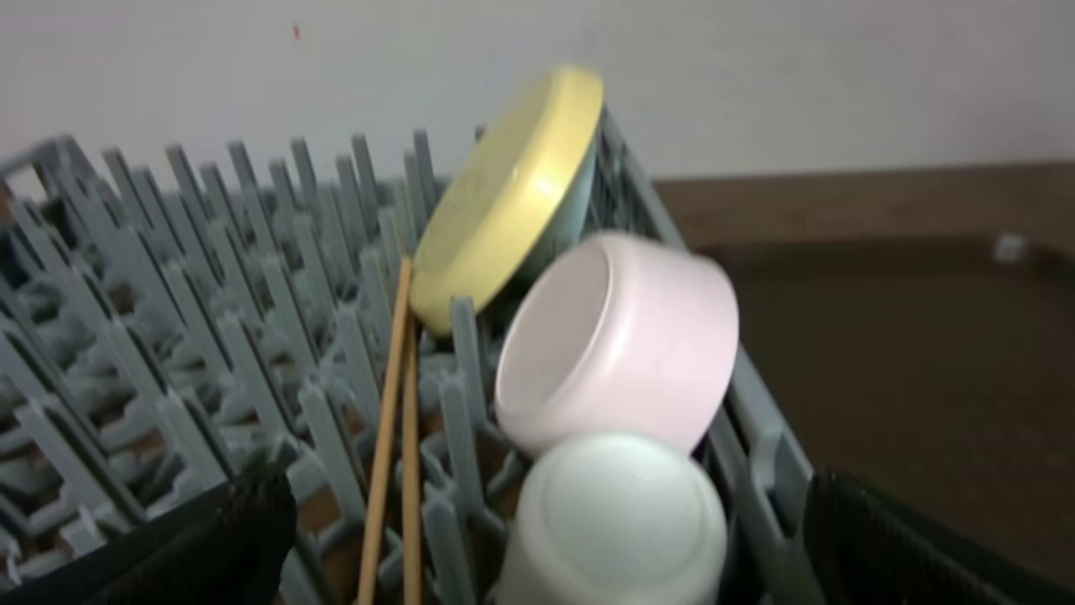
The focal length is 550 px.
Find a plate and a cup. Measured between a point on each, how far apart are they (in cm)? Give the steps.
Plate: at (506, 194), depth ≈ 26.0 cm
Cup: at (613, 511), depth ≈ 14.8 cm
Difference in the image plane ≈ 11.4 cm
Depth difference = 26.0 - 14.8 = 11.2 cm
Straight-line distance = sqrt(difference in the image plane^2 + depth difference^2) = sqrt(11.4^2 + 11.2^2) = 16.0 cm
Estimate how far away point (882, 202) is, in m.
0.535
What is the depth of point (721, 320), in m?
0.207
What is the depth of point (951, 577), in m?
0.062
